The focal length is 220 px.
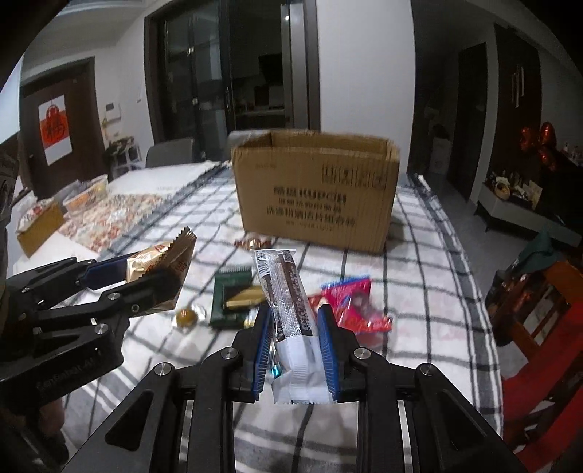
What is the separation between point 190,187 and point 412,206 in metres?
0.605

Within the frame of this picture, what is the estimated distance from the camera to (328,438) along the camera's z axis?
14.0 cm

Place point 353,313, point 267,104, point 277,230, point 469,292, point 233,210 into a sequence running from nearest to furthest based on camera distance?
point 353,313, point 469,292, point 277,230, point 233,210, point 267,104

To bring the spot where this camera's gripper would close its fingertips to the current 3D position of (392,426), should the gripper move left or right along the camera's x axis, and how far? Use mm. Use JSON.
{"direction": "right", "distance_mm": 26}

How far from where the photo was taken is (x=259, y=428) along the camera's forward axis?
150 millimetres

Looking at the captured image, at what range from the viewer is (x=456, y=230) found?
165.5cm

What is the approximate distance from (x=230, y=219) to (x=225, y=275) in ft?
0.552

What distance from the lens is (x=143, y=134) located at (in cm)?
161.5

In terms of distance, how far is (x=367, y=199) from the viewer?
274mm

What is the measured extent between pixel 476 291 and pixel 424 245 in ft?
0.408

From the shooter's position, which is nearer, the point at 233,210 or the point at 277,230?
the point at 277,230

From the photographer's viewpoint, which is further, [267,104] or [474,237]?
[267,104]

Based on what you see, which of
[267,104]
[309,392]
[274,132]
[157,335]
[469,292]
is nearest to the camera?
[309,392]

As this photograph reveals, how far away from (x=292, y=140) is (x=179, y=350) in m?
0.390

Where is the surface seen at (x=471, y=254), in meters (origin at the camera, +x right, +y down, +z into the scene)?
(1.403, 0.030, 1.386)

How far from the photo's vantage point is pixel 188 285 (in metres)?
0.291

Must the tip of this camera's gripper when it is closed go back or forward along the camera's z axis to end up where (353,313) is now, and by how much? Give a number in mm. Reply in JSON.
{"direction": "forward", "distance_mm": 72}

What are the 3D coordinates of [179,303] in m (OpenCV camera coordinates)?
(-0.155, 0.070, 0.266)

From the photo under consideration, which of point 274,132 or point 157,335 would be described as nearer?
point 157,335

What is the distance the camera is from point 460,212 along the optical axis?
6.274 feet

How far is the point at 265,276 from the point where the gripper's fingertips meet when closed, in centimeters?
2.9

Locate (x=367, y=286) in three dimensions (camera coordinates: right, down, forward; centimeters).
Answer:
(8.0, 4.0, 23.5)

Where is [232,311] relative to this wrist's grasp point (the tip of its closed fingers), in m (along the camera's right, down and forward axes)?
(-0.072, 0.033, 0.114)

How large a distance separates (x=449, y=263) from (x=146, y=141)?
2.454m

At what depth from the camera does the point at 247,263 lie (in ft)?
1.069

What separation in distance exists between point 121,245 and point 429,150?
376.5cm

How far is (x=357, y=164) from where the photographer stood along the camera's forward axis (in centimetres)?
24.9
